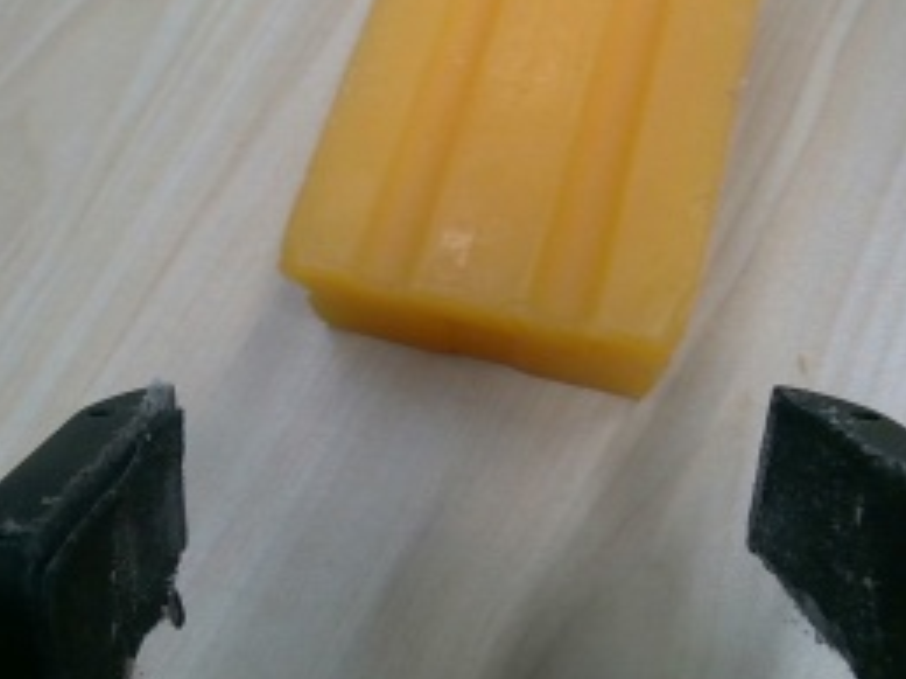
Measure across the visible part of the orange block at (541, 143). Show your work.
Physical span ≈ 6.9 cm
Edge pixels: (336, 95), (717, 184)
Span in the image = √((717 - 336)² + (184 - 95)²) = 391 px
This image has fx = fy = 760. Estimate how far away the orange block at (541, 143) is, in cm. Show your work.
Depth = focal length · physical span / span in the image = 760 · 6.9 / 391 = 13.4 cm
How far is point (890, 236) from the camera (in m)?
0.15
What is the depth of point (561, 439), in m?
0.15
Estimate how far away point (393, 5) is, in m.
0.14
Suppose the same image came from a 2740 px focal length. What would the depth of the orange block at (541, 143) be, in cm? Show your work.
Depth = focal length · physical span / span in the image = 2740 · 6.9 / 391 = 48.4 cm
